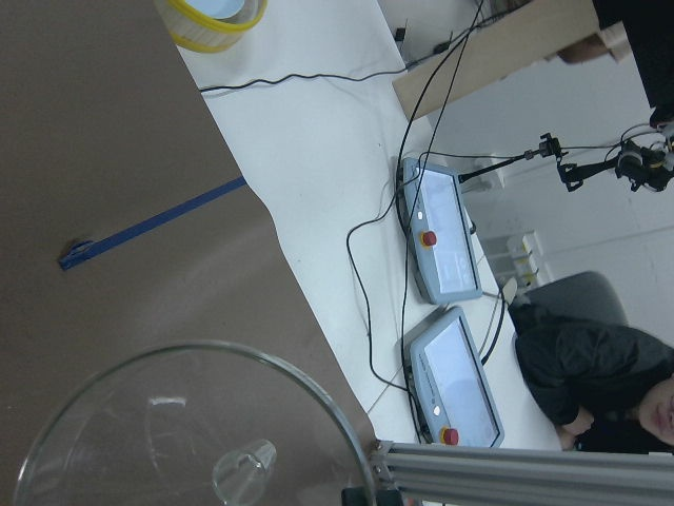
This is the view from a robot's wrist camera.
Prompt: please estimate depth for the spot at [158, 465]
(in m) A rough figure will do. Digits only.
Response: 0.21

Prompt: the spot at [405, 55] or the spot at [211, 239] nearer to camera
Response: spot at [211, 239]

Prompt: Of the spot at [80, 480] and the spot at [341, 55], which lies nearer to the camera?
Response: spot at [80, 480]

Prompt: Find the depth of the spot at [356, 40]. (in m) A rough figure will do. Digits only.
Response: 0.99

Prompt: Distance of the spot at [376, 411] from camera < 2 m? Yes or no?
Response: Yes

